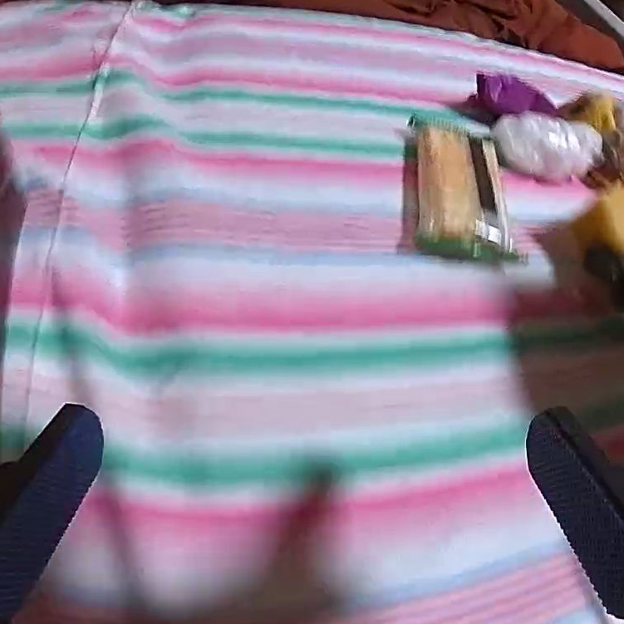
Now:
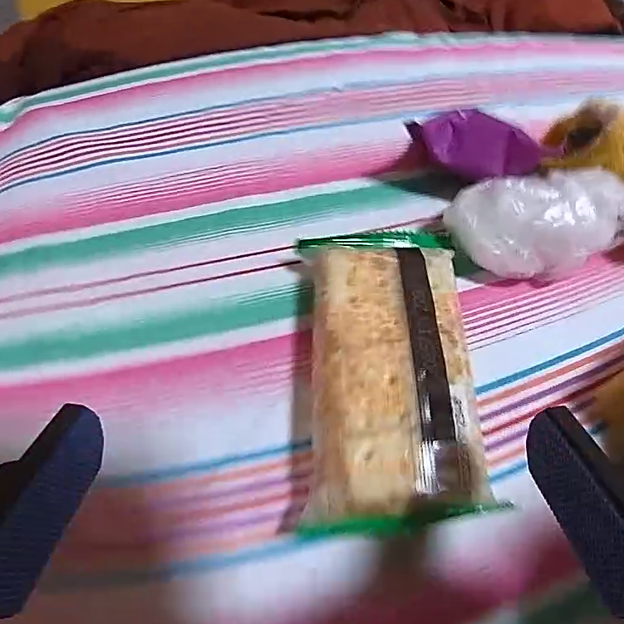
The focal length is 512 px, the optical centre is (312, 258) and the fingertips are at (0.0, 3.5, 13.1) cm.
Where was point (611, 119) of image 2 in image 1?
[597, 98]
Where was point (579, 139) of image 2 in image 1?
[576, 109]
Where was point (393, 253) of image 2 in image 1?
[465, 135]
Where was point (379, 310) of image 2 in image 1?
[458, 154]
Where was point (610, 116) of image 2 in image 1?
[596, 97]
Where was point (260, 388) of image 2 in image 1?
[386, 184]
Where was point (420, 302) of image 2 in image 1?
[479, 159]
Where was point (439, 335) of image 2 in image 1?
[490, 173]
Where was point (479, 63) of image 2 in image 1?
[518, 63]
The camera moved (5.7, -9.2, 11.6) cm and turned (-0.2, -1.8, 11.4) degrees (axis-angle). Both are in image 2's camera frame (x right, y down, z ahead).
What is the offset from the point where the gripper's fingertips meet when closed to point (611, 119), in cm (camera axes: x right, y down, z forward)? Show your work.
Match in image 1: (597, 98)
Lens distortion: too large to triangulate
Depth ≈ 18.5 cm
Right of the camera ≈ 12.7 cm
Down from the camera ≈ -5.9 cm
Offset = (right, down, depth) - fingertips = (12.7, -5.9, 18.5) - (0.0, 3.5, 13.1) = (12.7, -9.4, 5.4) cm
Between the fingers? no
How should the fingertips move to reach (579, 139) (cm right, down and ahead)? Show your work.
Match in image 1: (576, 109)
Lens distortion: too large to triangulate
Depth ≈ 20.2 cm
Right of the camera ≈ 11.9 cm
Down from the camera ≈ -5.3 cm
Offset = (right, down, depth) - fingertips = (11.9, -5.3, 20.2) - (0.0, 3.5, 13.1) = (11.9, -8.8, 7.1) cm
Between the fingers? no
